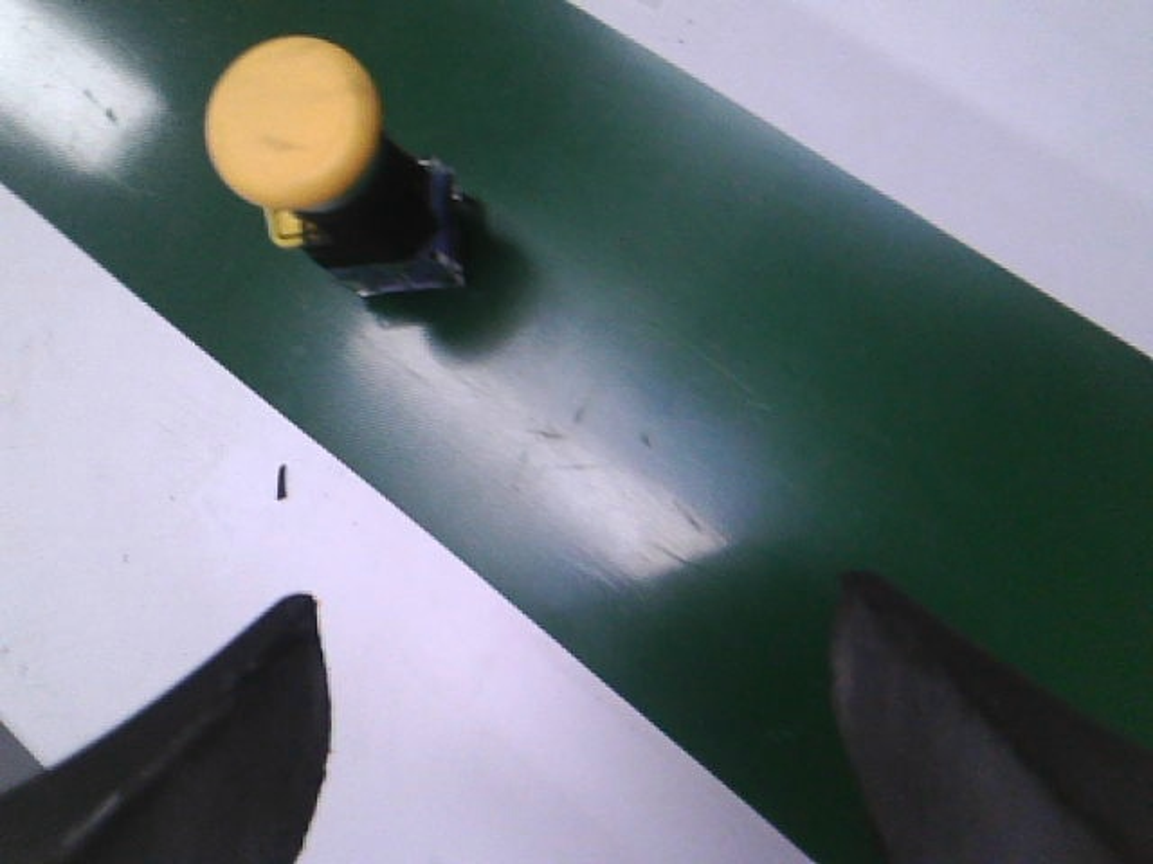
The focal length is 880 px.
Prompt: How wide does the yellow button at pixel <294, 117> measure (m)? Just the number.
Response: 0.034

